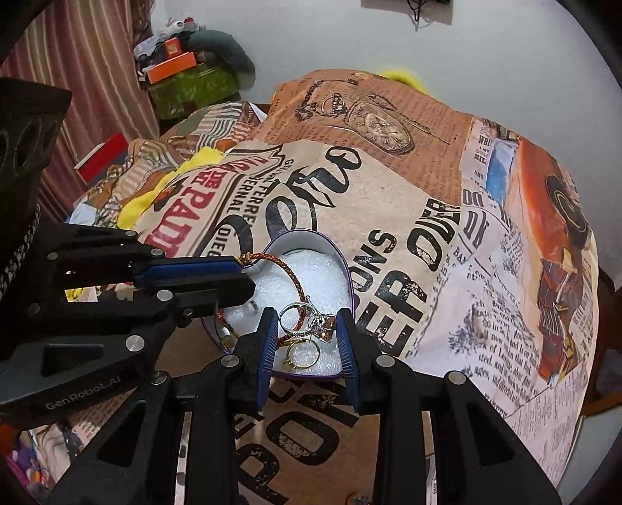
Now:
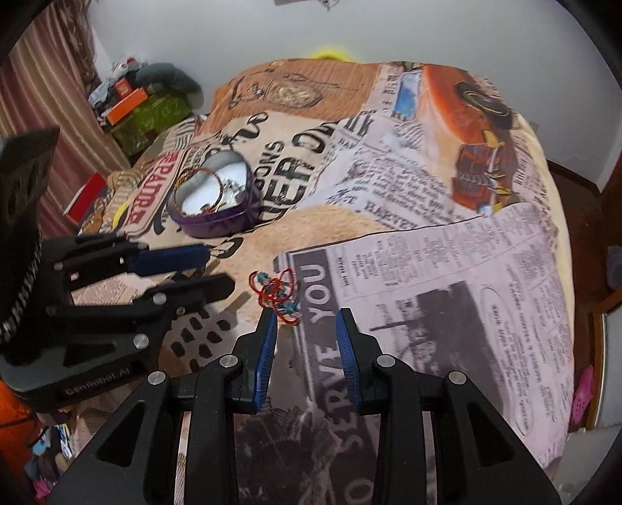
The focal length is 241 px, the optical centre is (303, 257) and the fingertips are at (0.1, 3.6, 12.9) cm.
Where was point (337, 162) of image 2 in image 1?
[449, 289]
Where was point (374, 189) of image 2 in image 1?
[494, 374]
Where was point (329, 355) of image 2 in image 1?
out of view
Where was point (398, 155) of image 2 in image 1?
[500, 282]
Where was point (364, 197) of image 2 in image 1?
[484, 387]
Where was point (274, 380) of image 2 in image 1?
out of view
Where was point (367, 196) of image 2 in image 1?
[488, 386]
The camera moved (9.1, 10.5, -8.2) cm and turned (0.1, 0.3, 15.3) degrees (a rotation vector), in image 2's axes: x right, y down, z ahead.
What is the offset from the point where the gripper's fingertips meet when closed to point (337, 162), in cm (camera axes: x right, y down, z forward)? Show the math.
Same point in image 1: (449, 289)
Lens distortion: too large to triangulate
Depth ≈ 26.4 cm
Right of the camera ≈ 4.0 cm
Down from the camera ≈ -11.0 cm
From the fingertips = (right, down, depth) - fingertips = (4.0, -11.0, 26.4) - (0.1, 3.6, 12.9) = (3.9, -14.6, 13.5) cm
Is that point where the fingertips would close? no
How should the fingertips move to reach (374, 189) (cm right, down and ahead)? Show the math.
Same point in image 1: (494, 374)
Lens distortion: too large to triangulate
Depth ≈ 19.8 cm
Right of the camera ≈ 6.2 cm
Down from the camera ≈ -5.9 cm
From the fingertips = (right, down, depth) - fingertips = (6.2, -5.9, 19.8) - (0.1, 3.6, 12.9) = (6.1, -9.5, 6.9) cm
Is that point where the fingertips would close? no
